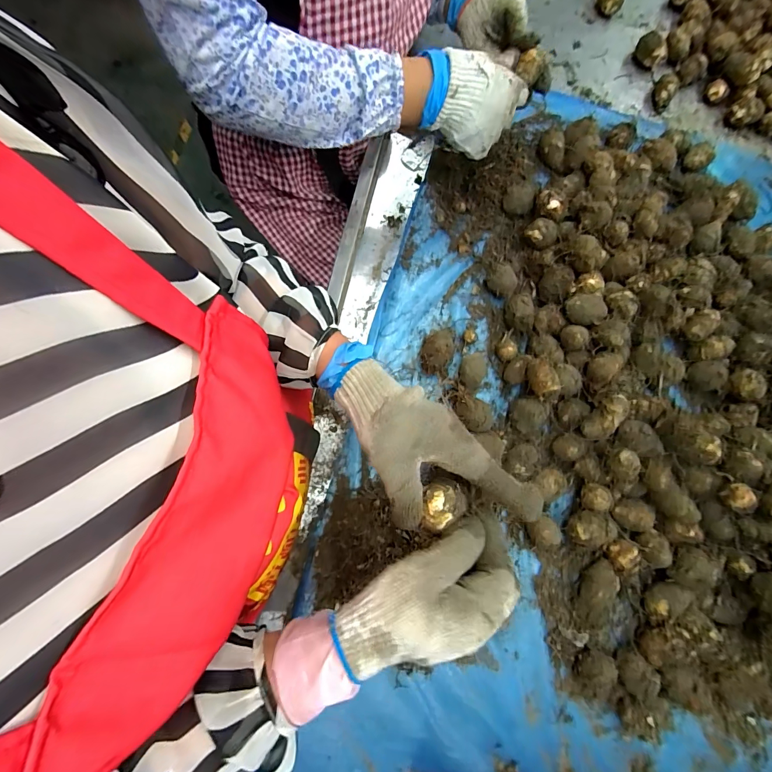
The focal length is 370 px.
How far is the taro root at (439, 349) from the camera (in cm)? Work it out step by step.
Endpoints: (440, 328), (439, 376)
True size ≈ 6.3 cm
Size in the image = √((440 - 439)² + (376 - 328)²) = 48 px
Distance from the camera = focal length × true size / size in the image = 370 × 6.3 / 48 = 48.6 cm
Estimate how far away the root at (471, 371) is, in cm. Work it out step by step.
Endpoints: (473, 352), (473, 391)
True size ≈ 5.2 cm
Size in the image = 391 - 352 = 39 px
Distance from the camera = focal length × true size / size in the image = 370 × 5.2 / 39 = 49.3 cm
